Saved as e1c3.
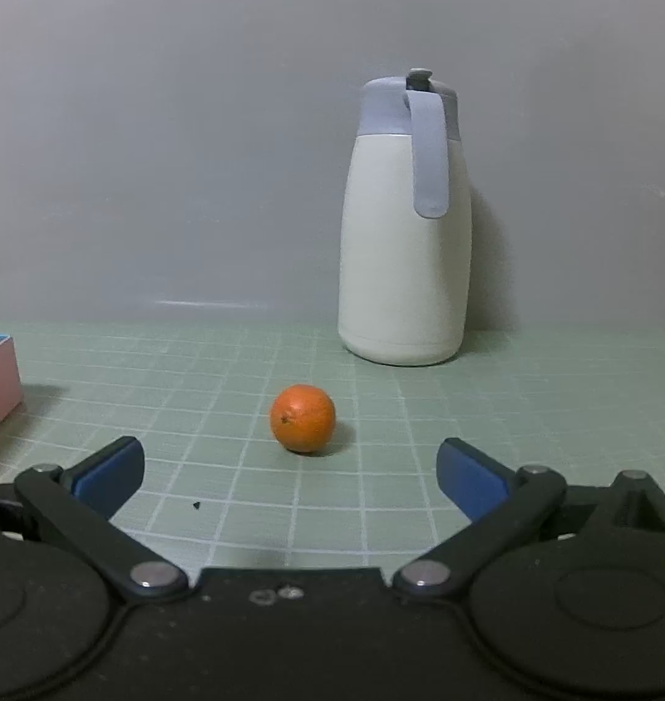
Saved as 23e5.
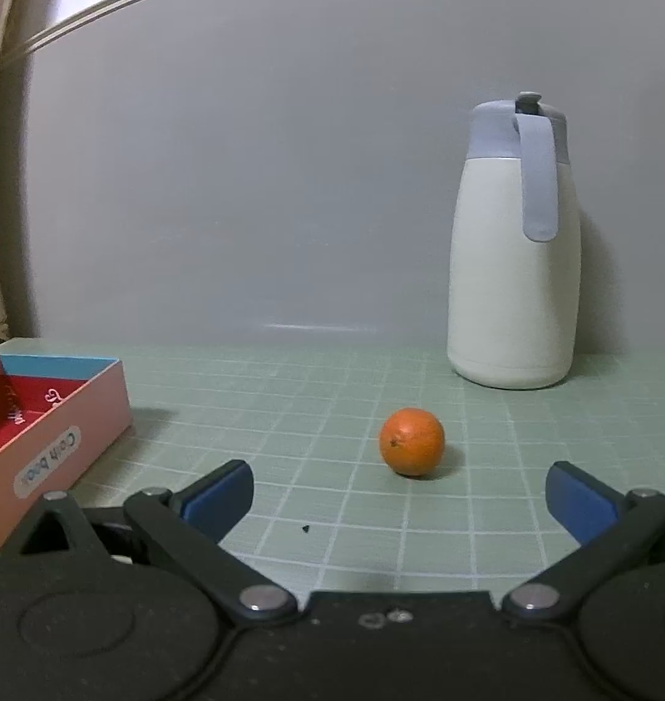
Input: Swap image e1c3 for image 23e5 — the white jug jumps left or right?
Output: Right
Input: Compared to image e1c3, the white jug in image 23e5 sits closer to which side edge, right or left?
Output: Right
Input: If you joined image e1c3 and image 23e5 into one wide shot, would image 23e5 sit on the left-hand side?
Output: Yes
